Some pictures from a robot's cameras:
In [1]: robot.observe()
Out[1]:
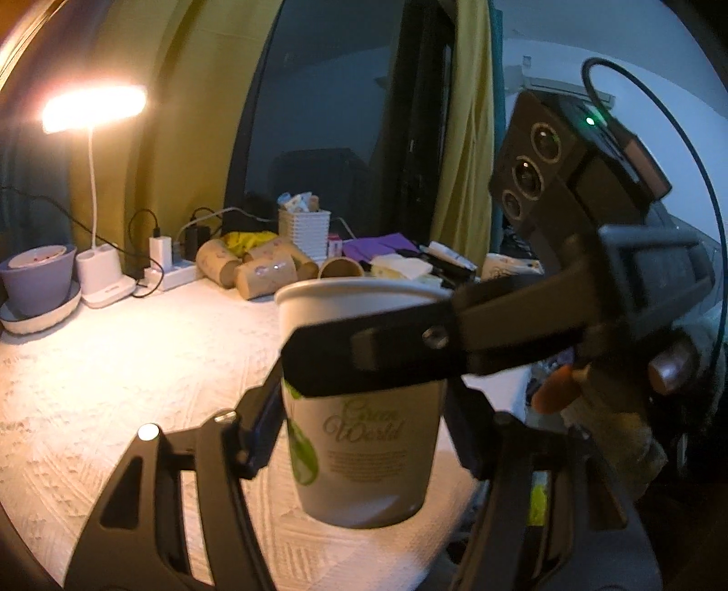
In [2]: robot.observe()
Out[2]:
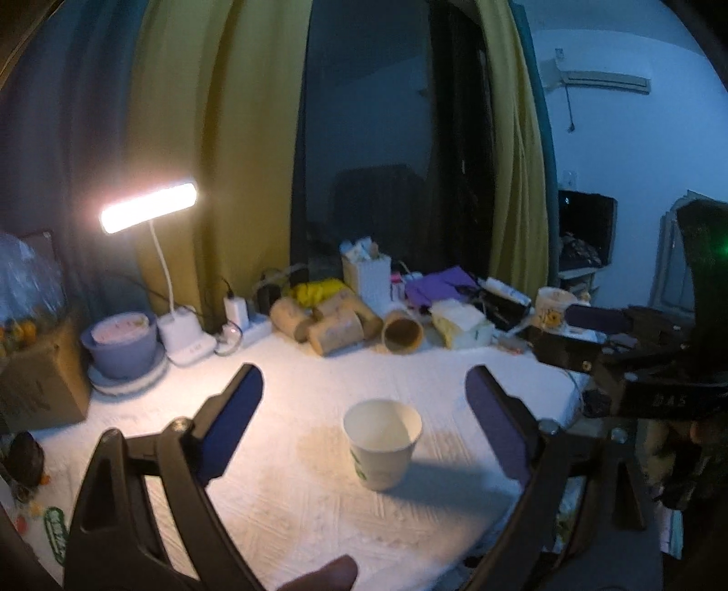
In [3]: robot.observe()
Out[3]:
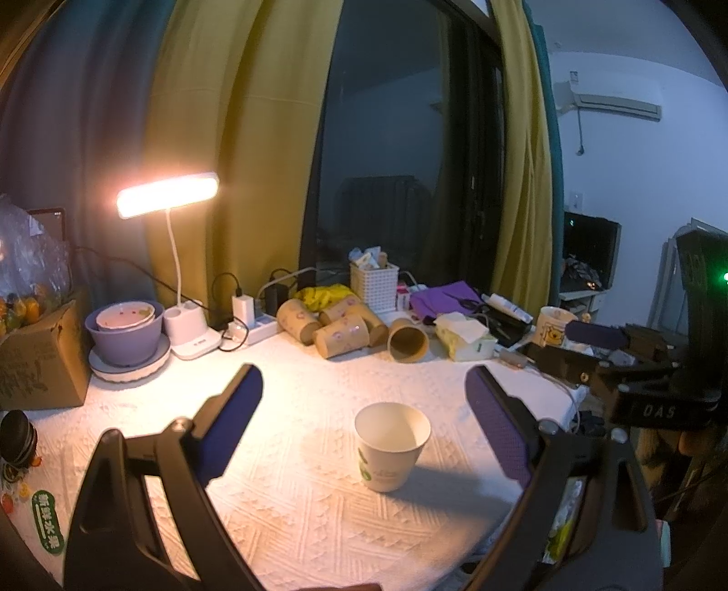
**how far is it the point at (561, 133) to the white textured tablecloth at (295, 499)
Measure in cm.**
Approximately 253.3 cm

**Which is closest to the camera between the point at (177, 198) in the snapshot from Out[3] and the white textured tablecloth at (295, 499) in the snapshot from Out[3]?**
The white textured tablecloth at (295, 499) in the snapshot from Out[3]

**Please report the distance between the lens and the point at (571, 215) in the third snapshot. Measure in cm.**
Approximately 149.8 cm

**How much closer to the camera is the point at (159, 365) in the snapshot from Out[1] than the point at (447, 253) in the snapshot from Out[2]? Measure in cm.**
103.2 cm

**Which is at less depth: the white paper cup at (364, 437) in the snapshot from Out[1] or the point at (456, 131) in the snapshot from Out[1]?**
The white paper cup at (364, 437) in the snapshot from Out[1]

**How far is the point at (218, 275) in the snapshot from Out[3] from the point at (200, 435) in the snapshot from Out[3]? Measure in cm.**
Approximately 52.0 cm

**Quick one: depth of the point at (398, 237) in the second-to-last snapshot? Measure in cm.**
Approximately 103.5 cm

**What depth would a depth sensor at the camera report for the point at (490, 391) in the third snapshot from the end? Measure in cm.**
Approximately 26.4 cm

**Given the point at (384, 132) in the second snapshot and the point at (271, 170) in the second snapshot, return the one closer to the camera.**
The point at (271, 170) in the second snapshot

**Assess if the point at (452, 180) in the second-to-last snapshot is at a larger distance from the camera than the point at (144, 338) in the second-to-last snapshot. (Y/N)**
Y

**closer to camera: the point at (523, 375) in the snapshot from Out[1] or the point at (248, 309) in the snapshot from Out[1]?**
The point at (523, 375) in the snapshot from Out[1]

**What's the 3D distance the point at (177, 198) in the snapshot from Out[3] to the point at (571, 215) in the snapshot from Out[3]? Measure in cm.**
Approximately 214.7 cm

